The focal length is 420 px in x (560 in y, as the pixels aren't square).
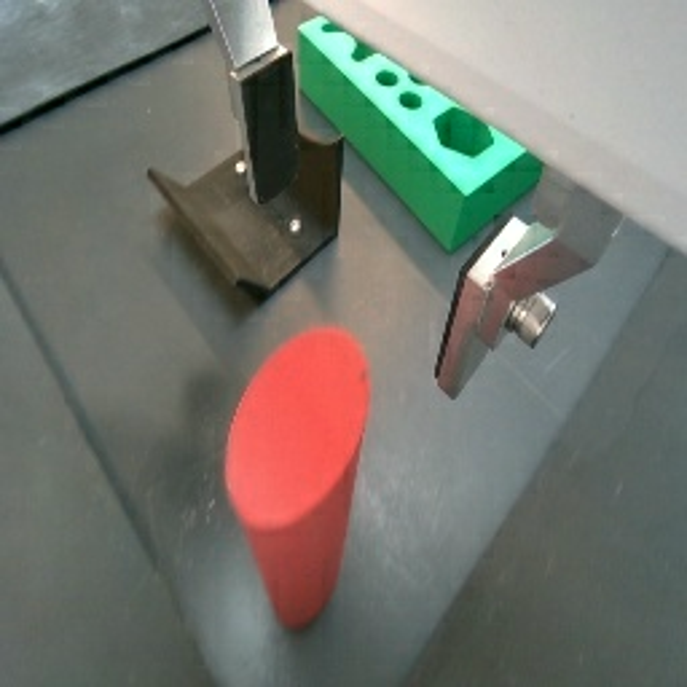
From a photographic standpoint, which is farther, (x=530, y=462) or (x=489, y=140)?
(x=489, y=140)

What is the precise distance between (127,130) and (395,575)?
39.8 centimetres

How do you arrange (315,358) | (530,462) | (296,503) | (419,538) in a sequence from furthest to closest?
(530,462)
(419,538)
(315,358)
(296,503)

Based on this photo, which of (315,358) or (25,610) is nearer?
(315,358)

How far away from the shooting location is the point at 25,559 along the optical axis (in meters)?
0.199

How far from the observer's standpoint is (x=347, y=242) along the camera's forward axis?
0.363m

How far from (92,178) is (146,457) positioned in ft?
0.747

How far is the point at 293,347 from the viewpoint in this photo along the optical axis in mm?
135

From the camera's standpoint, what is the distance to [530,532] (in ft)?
0.788

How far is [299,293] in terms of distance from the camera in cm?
33.7

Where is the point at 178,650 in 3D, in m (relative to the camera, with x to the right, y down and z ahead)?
(-0.081, 0.118, 0.213)

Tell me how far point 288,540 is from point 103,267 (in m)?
0.298

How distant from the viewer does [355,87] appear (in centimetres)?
38.0

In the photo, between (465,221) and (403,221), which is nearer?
(465,221)

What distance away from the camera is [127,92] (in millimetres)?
442

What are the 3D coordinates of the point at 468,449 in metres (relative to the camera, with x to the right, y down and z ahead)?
(0.091, 0.054, 0.286)

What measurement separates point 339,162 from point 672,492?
0.839 feet

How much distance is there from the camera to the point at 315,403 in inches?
4.97

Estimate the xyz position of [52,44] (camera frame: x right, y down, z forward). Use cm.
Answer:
(-28.6, -22.7, 41.9)

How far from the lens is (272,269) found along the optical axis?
0.338 m

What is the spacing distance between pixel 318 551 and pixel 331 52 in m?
0.366

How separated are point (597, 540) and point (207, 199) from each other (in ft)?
1.111

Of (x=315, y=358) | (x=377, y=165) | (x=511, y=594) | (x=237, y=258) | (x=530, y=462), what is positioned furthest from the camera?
(x=377, y=165)
